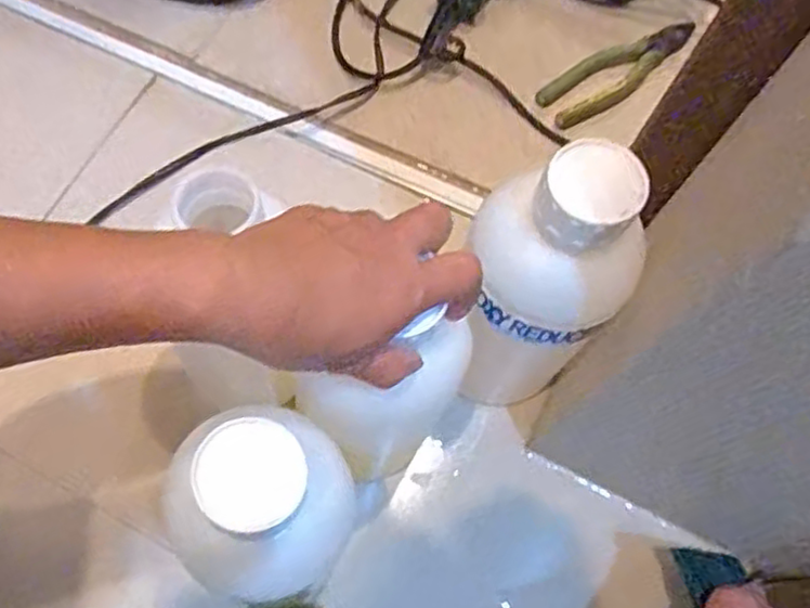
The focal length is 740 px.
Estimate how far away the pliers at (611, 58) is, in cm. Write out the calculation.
Edge pixels: (554, 118), (694, 30)
True span across the view ≈ 15.4 cm
Apparent span = √((694 − 554)² + (118 − 30)²) = 165 px
Depth = focal length × true span ÷ apparent span = 740 × 15.4 ÷ 165 = 69.1 cm
